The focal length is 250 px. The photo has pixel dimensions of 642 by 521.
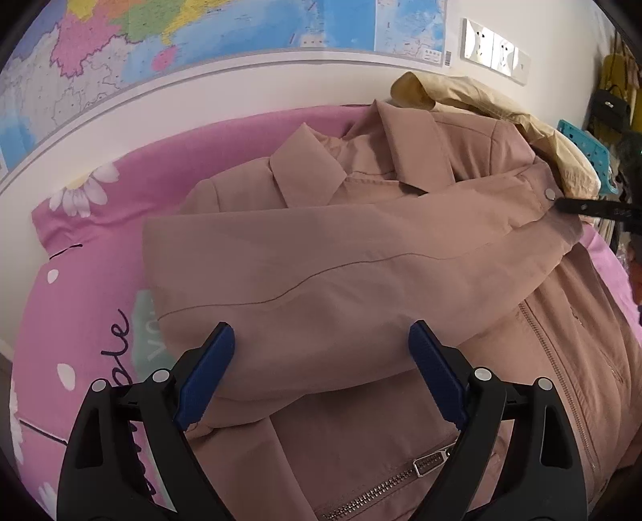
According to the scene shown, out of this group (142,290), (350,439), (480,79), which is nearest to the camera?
(350,439)

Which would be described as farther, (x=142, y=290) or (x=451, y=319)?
(x=142, y=290)

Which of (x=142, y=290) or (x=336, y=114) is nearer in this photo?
(x=142, y=290)

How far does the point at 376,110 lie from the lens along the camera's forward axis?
0.845 feet

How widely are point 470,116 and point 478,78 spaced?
240 millimetres

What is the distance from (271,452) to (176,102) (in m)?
0.35

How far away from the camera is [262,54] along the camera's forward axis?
21.4 cm

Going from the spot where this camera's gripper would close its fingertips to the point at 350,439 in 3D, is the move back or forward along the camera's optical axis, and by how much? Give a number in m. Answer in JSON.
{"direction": "back", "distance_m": 0.027}

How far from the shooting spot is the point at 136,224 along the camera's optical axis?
0.26m

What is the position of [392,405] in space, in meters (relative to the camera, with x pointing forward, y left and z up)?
(0.115, -0.039, -0.079)

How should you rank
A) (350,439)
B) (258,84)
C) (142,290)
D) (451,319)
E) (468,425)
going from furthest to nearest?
(258,84), (142,290), (451,319), (350,439), (468,425)

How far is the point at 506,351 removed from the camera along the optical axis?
12.6 centimetres

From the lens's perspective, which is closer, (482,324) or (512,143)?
(482,324)

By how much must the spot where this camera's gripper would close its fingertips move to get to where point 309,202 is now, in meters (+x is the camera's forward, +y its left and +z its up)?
(0.078, 0.010, 0.085)

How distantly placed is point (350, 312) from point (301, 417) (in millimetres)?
63

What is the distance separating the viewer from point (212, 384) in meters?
0.08

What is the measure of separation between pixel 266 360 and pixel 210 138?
0.908 ft

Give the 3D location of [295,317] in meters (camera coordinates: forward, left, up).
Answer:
(0.121, 0.013, -0.028)

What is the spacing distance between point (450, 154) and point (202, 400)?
0.956ft

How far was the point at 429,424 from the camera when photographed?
10.6 cm

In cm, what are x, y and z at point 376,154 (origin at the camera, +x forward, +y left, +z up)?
(25.7, -6.2, 12.0)

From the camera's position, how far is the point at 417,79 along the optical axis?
21.3 centimetres

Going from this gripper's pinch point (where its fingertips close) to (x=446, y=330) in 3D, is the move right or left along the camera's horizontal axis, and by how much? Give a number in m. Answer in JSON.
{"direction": "right", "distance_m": 0.070}

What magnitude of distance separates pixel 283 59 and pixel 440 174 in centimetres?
23.2

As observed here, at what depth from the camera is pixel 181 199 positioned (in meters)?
0.29

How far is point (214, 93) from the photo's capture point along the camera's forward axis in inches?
9.14

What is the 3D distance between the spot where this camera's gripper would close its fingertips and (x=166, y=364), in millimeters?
109
